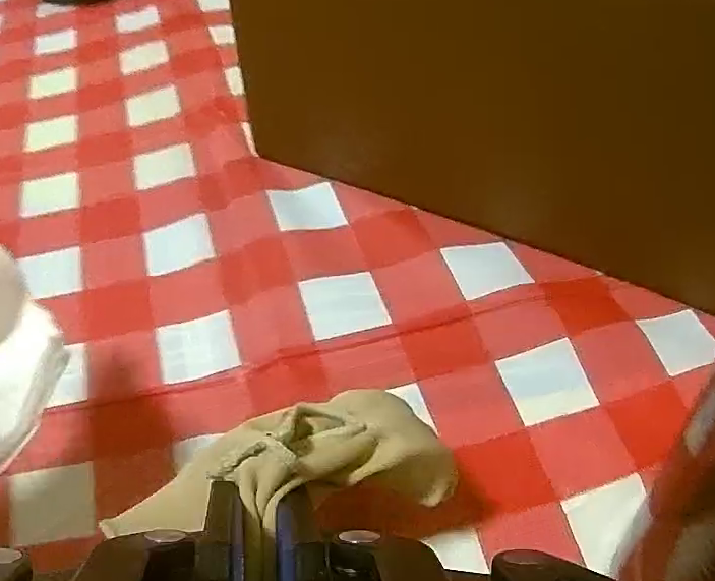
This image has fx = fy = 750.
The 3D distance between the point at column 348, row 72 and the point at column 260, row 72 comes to 4.2 centimetres.
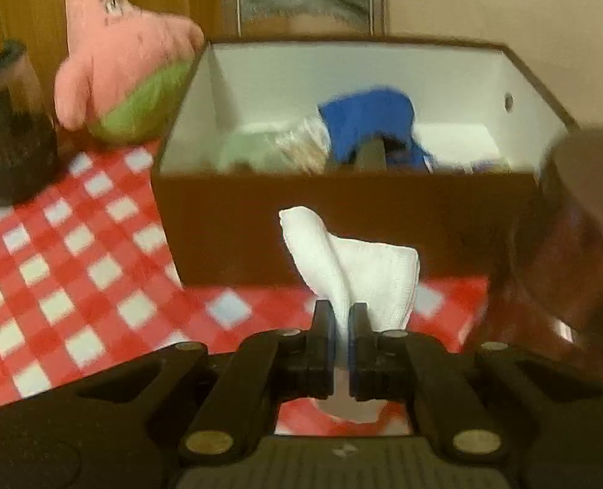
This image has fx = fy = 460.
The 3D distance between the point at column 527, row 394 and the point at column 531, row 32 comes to 53.6 centimetres.
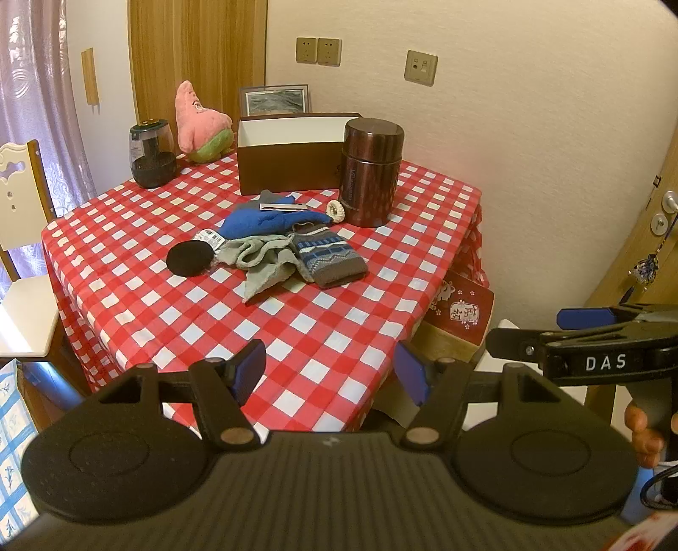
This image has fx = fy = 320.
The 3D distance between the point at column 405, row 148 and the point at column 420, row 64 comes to 26.0 centimetres.
